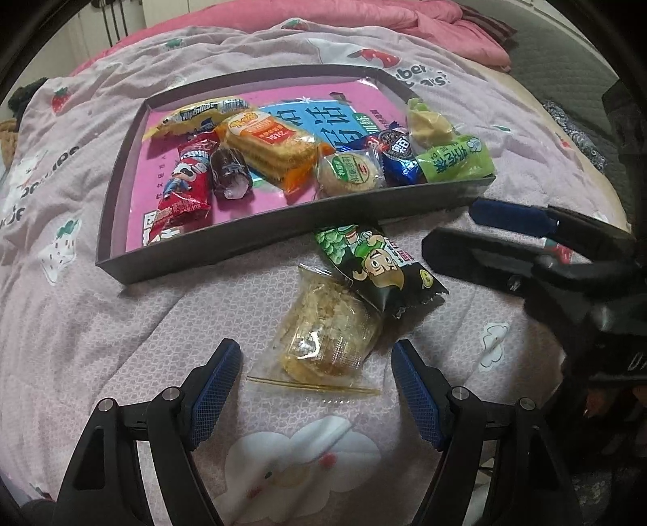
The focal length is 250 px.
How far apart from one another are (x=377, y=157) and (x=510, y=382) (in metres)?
0.190

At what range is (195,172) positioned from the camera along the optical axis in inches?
5.26

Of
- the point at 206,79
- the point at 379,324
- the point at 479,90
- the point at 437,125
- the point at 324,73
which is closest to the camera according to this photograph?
the point at 379,324

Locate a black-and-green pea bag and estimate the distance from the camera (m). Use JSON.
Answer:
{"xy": [375, 262], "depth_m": 0.119}

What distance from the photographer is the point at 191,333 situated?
0.124 metres

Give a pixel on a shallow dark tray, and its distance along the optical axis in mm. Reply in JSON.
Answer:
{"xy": [259, 226], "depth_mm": 129}

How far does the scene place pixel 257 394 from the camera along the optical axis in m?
0.114

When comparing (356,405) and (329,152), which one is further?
(329,152)

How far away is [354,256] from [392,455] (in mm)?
111

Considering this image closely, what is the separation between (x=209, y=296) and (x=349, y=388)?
9.3cm

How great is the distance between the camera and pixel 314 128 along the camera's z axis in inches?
7.97

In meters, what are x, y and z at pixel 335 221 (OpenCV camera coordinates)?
(0.010, -0.034, 0.147)

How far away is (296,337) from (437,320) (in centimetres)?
8.4

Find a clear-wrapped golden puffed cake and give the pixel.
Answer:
(327, 335)

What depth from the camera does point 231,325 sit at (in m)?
0.129

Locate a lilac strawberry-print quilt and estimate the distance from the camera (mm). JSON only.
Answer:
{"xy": [121, 324], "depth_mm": 116}

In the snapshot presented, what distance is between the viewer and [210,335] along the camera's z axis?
0.125 meters

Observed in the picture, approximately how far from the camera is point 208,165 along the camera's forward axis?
148 mm

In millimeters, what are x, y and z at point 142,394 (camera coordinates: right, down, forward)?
(-99, 66, 103)

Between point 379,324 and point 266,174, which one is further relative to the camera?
point 266,174

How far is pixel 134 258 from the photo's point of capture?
0.359 feet
